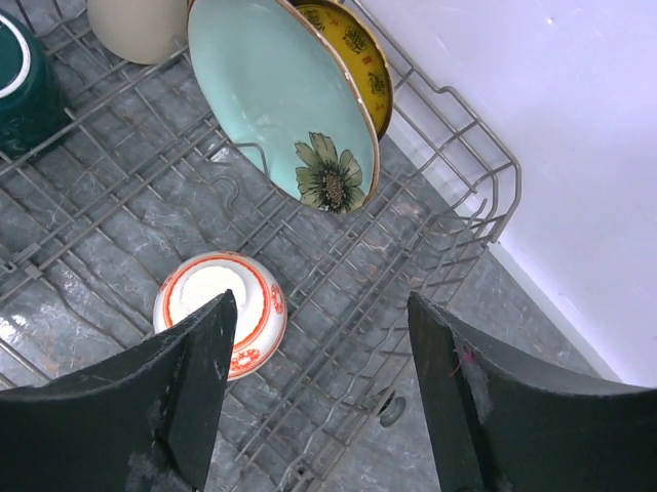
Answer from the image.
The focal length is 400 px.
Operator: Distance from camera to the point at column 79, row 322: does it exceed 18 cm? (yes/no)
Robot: yes
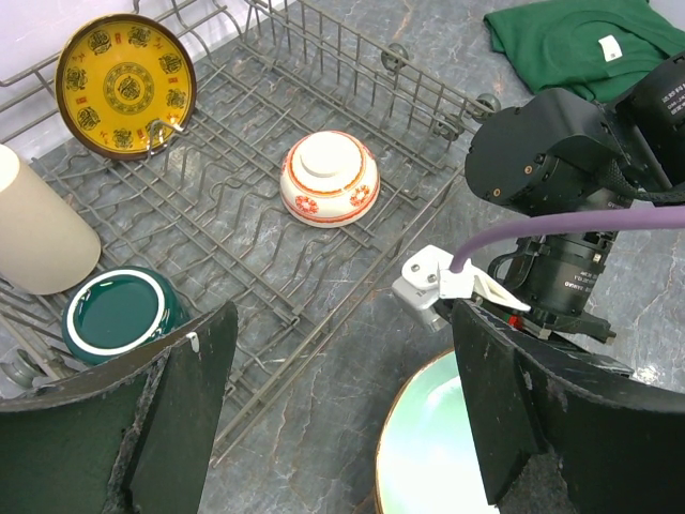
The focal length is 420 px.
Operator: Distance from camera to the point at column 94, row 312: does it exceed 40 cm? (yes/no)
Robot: no
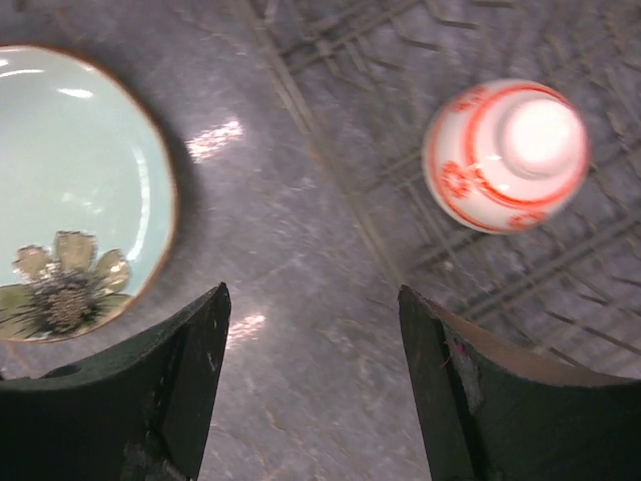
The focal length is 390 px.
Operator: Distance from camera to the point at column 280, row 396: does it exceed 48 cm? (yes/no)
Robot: no
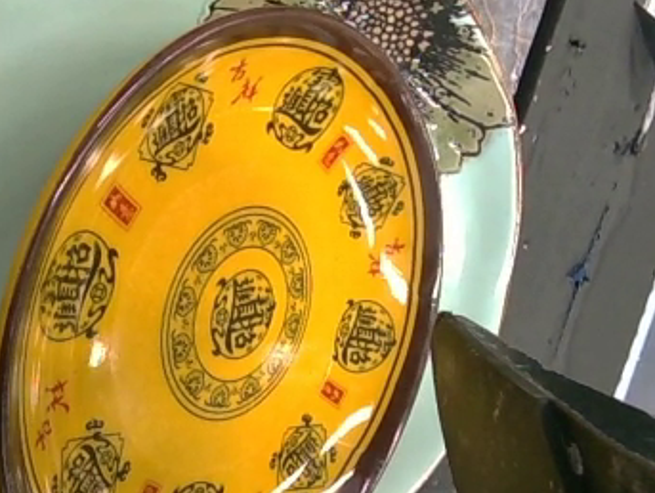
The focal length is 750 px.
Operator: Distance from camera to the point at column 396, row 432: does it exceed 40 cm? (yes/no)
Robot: no
